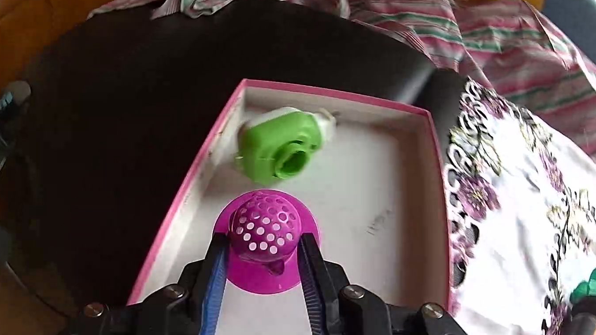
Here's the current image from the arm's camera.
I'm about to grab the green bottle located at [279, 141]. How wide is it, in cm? 5.1
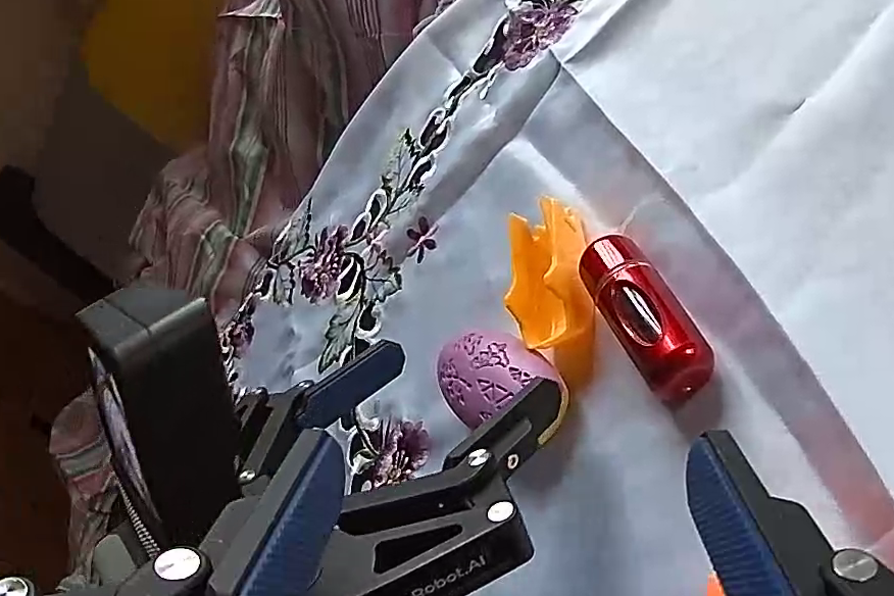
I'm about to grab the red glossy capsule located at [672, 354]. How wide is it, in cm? 2.5
